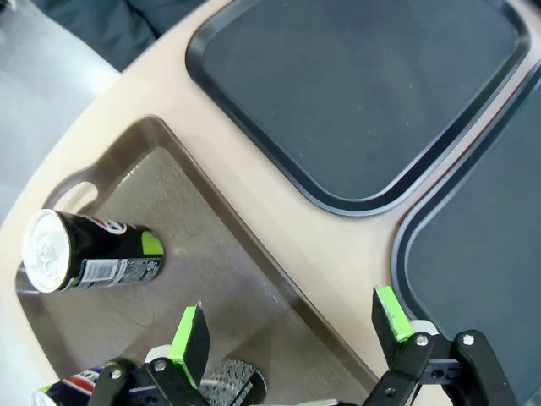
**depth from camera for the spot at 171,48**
approx. 29.2 centimetres

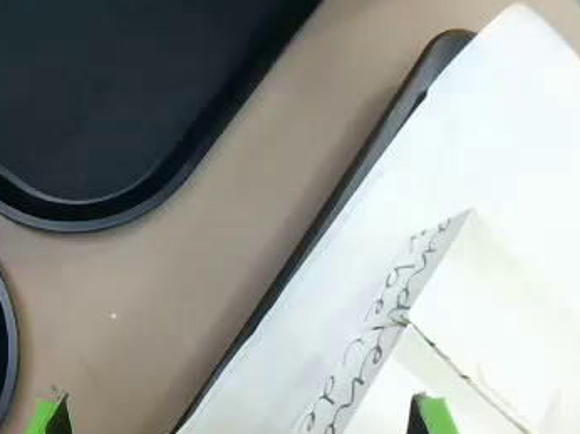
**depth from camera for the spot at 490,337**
approx. 22.1 centimetres

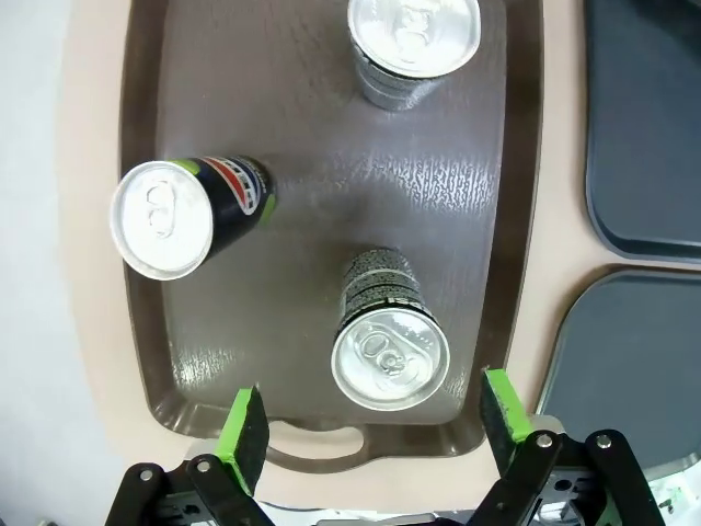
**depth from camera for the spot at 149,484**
approx. 7.5 centimetres

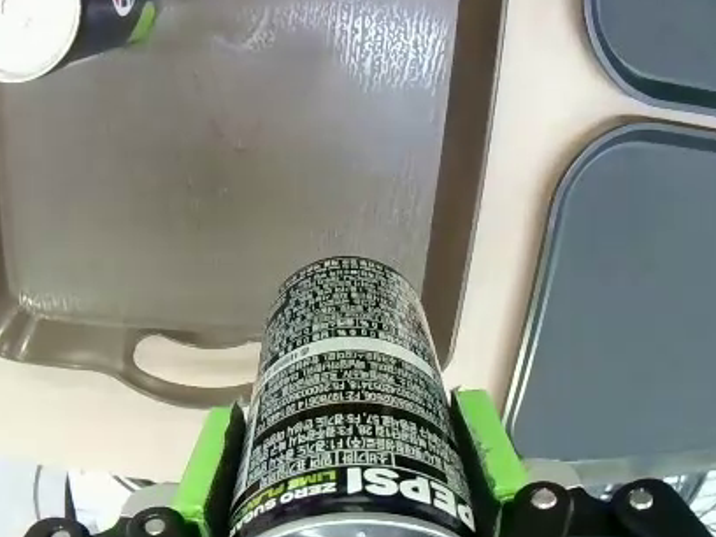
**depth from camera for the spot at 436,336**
approx. 37.4 centimetres

